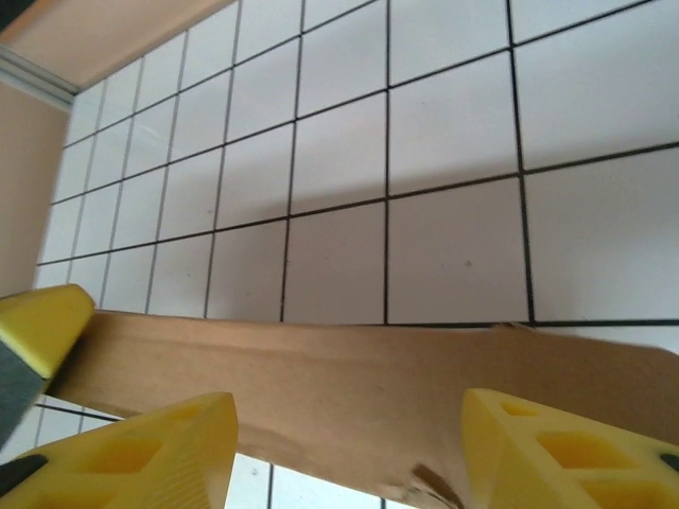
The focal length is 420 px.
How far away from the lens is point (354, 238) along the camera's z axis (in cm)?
34.0

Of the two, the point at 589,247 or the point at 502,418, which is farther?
the point at 589,247

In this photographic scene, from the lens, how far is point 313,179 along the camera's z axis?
378 millimetres

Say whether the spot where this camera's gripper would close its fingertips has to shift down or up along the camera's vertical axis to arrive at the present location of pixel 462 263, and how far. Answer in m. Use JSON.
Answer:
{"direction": "up", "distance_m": 0.031}

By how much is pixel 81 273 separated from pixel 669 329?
637 mm

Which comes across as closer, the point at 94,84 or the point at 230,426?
the point at 230,426

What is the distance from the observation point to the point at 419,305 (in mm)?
297

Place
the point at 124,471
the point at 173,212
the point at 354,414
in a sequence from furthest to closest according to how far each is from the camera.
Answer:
the point at 173,212 → the point at 354,414 → the point at 124,471

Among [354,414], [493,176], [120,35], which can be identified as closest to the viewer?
[354,414]

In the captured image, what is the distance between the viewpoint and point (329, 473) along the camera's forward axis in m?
0.13

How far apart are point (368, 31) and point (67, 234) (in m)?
0.52

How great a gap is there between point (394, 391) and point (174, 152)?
47.4 centimetres

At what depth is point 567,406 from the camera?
0.342 ft

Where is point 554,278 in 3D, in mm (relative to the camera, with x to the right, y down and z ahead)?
(131, 12, 254)

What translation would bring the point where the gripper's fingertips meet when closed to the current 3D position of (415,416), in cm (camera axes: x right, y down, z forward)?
(2.0, 1.2, 2.9)

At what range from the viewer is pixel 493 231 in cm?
28.1

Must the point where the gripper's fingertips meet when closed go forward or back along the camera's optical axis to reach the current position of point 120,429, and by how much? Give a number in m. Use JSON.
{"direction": "back", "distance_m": 0.021}

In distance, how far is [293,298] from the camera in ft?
1.18

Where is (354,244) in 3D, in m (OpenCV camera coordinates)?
(0.013, -0.012, 0.339)

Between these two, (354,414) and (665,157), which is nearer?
(354,414)

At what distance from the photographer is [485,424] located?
78 millimetres

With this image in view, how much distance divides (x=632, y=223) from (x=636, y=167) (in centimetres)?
3.4

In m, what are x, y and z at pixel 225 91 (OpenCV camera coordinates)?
(-0.131, -0.193, 0.481)

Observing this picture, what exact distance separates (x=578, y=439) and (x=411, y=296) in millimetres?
233

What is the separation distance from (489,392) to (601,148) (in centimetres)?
23.4

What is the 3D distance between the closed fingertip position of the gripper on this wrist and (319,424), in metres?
0.05

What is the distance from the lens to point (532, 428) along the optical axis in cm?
7.1
